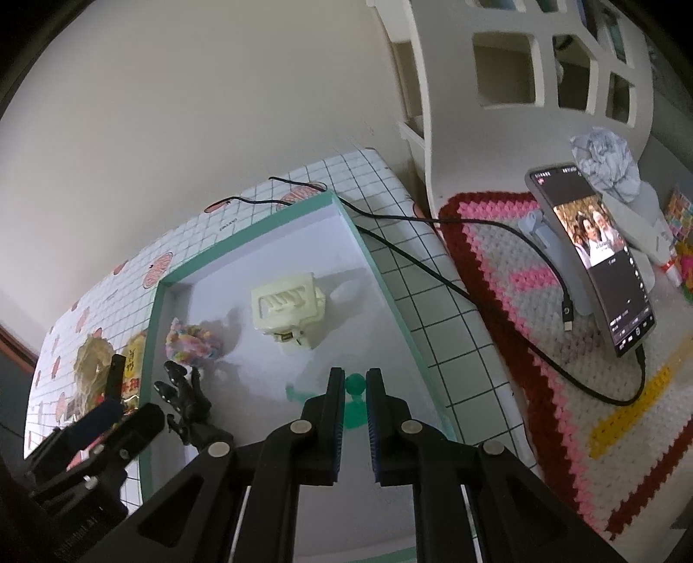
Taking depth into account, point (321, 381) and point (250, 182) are 41.8 cm apart.
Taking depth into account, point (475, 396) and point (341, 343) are 9.7 cm apart.
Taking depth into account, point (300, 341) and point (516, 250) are 19.8 cm apart.
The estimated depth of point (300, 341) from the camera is 18.2 cm.
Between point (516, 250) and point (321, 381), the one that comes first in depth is point (321, 381).
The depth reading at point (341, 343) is 18.4 cm.
